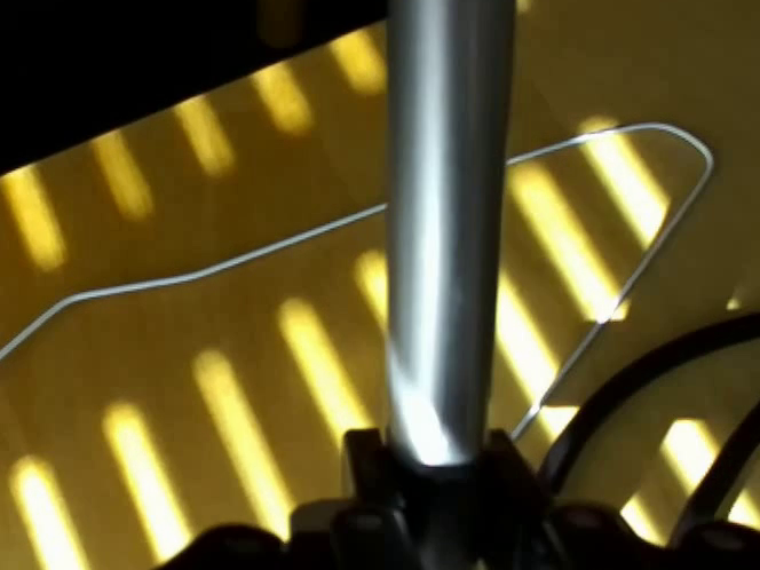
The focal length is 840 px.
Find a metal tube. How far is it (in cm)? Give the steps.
Pixel: (451, 218)
Endpoints: (387, 214), (501, 217)
Size in the image = sqrt((501 - 387)^2 + (217 - 214)^2) = 114 px
Actual size ≈ 1.8 cm
Distance = focal length * actual size / size in the image = 840 * 1.8 / 114 = 13.3 cm
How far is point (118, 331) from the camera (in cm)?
24.1
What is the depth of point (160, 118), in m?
0.261
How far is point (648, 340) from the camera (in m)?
0.245
